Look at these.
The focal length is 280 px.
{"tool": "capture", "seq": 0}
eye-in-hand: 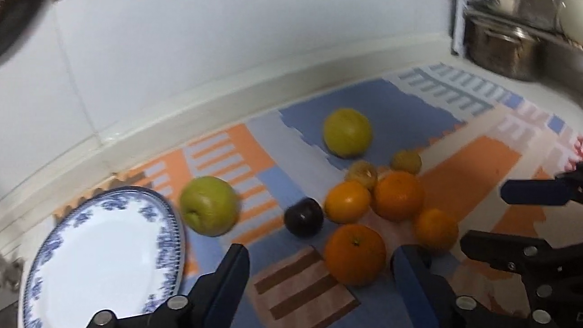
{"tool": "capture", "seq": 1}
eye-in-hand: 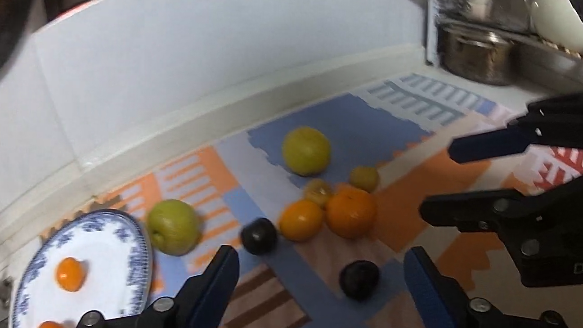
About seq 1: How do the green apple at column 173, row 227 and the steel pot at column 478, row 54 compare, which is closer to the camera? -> It's the green apple.
